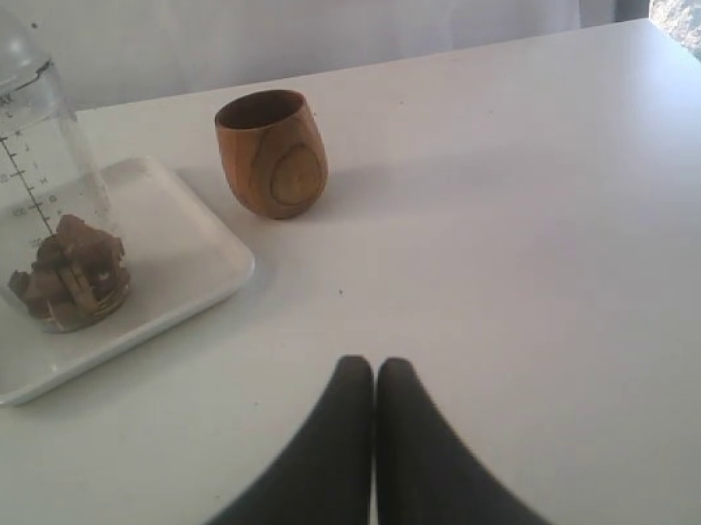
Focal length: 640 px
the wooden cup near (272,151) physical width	7.9 cm
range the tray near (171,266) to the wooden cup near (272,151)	11.2 cm
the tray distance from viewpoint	46.9 cm
